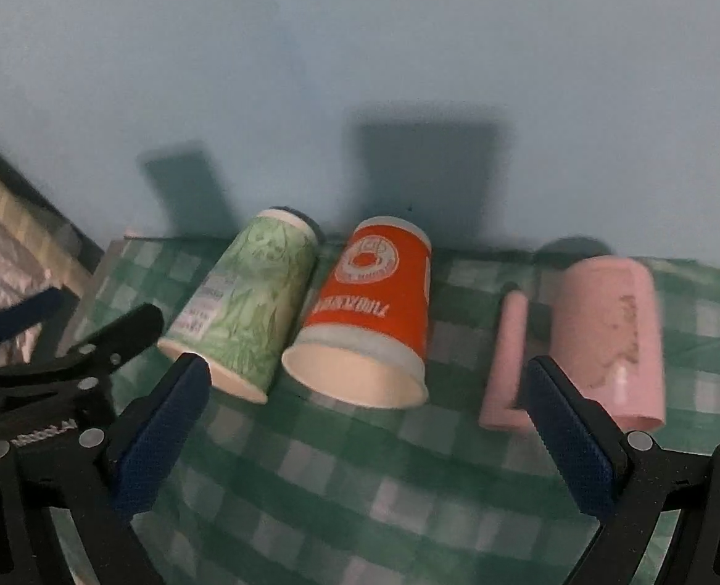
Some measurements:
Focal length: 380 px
For the pink mug located at (609,338) and the green paper cup located at (248,301), which is farther from the camera?

the green paper cup

Determine whether the point at (563,172) is located at a distance greater than 11 cm from the camera. Write 1 for yes and 0 for no.

1

How far from the camera would you say the orange paper cup located at (371,307) is in cm?

20.5 cm

Who's closer to the camera, the point at (406,262) or the point at (429,76)?

the point at (429,76)

